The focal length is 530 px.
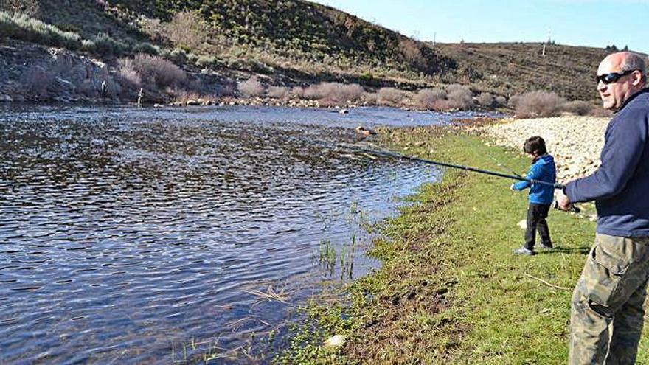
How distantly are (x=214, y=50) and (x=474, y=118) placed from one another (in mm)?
38017

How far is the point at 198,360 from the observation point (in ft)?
22.7

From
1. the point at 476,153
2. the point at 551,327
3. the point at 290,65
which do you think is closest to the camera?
the point at 551,327

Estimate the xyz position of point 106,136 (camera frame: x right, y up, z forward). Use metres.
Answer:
(-10.69, 2.28, 25.89)

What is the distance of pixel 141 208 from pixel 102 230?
211cm

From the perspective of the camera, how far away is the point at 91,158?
66.8 feet

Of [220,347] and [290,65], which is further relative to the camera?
[290,65]

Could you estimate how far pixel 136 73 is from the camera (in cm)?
4803

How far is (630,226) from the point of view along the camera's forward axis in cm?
441

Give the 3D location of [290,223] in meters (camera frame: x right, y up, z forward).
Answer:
(-0.88, -1.06, 13.55)

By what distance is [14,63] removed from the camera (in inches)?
1587

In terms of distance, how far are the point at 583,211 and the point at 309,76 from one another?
60.3 meters

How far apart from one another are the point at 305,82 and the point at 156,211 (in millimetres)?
55978

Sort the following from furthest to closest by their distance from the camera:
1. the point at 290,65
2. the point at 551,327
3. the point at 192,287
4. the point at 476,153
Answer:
the point at 290,65
the point at 476,153
the point at 192,287
the point at 551,327

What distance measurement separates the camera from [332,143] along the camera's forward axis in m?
29.5

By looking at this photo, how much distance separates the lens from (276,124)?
37.6 m

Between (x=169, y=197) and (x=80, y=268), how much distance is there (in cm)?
575

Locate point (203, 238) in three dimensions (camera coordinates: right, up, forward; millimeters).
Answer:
(-2731, -1270, 11953)

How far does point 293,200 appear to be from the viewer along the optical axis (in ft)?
52.8

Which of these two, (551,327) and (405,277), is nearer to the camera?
(551,327)

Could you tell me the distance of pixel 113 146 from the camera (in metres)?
23.4

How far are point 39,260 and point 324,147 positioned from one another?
19201 millimetres

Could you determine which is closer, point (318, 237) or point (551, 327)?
point (551, 327)
